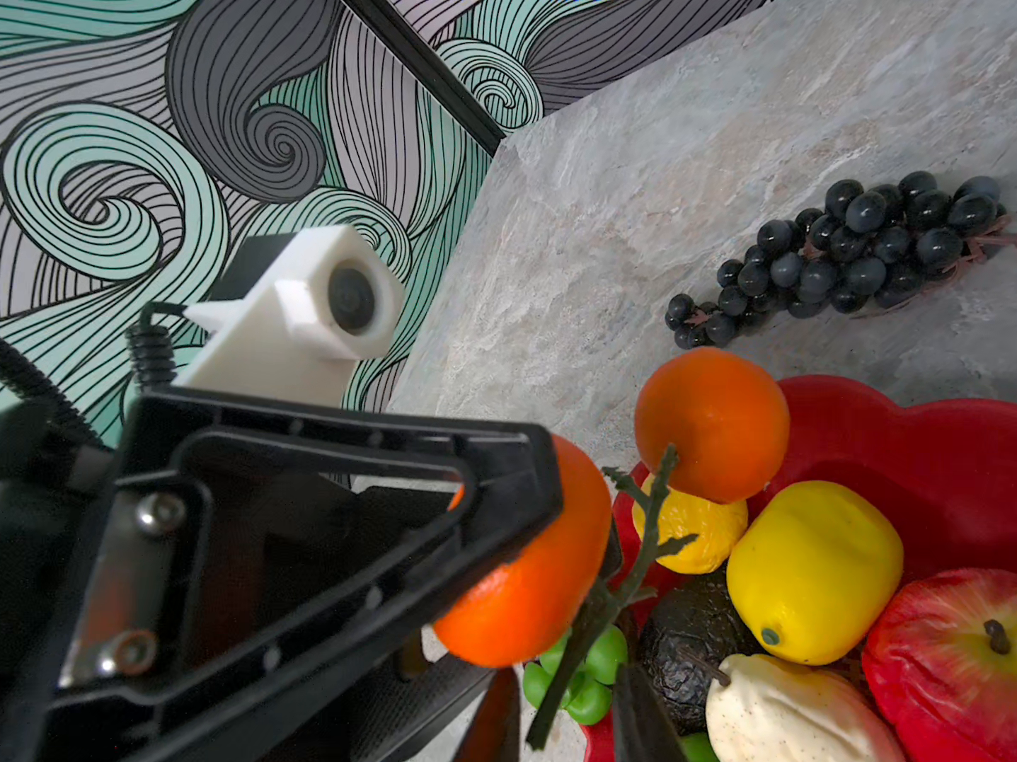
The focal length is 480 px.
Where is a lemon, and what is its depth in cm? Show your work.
Position in the image: (816, 561)
Edges: (760, 641), (868, 502)
Size in pixels = sqrt((868 - 760)^2 + (641 - 502)^2) = 176 px
True size ≈ 7.1 cm
Depth = focal length * true size / size in pixels = 480 * 7.1 / 176 = 19.4 cm
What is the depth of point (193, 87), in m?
0.531
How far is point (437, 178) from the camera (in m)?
0.741
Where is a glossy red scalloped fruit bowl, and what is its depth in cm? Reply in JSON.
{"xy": [995, 487], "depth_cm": 19.4}
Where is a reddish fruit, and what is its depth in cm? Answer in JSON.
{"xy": [995, 670], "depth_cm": 14.7}
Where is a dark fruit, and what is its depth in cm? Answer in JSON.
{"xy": [868, 207], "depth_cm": 24.0}
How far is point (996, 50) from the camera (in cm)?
29.2
